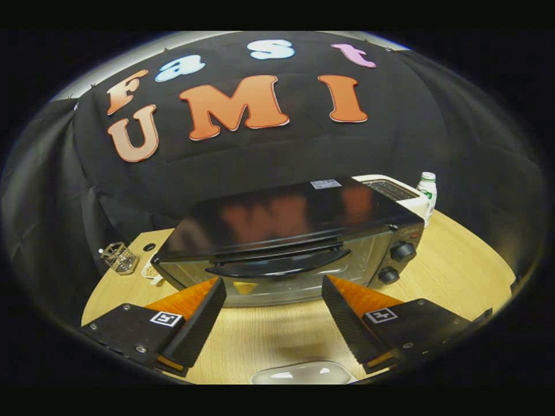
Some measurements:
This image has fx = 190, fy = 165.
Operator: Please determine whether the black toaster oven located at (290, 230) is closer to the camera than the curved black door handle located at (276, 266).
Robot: No.
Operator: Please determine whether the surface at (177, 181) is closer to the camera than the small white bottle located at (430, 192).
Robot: No.
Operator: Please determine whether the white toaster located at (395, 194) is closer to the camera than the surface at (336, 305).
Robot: No.
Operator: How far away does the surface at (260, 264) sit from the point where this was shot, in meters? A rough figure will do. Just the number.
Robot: 0.20
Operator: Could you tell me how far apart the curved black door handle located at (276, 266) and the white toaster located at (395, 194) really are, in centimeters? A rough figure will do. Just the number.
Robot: 41
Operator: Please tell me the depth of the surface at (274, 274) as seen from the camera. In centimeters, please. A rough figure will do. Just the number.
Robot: 19
